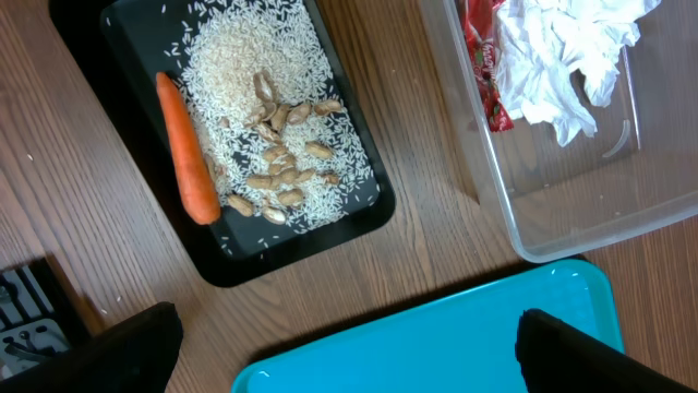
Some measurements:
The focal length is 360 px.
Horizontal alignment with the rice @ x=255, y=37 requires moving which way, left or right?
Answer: Left
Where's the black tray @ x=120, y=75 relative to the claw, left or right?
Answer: Left
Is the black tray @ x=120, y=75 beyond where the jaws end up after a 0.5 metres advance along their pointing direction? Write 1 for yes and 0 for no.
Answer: 0
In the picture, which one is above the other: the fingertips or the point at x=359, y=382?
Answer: The fingertips
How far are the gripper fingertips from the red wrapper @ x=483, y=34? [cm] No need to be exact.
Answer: Around 26 centimetres
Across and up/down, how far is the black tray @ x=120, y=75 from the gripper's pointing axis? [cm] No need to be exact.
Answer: 20 centimetres left, then 3 centimetres up
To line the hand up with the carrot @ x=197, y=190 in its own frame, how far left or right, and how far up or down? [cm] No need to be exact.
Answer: 13 centimetres left, then 6 centimetres down
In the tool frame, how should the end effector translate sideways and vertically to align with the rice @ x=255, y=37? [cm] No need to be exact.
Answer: 8 centimetres left, then 6 centimetres up
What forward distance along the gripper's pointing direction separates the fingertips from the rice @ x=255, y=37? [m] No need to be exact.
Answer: Around 0.25 metres
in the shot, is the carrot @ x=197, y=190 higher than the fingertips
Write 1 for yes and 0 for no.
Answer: 1
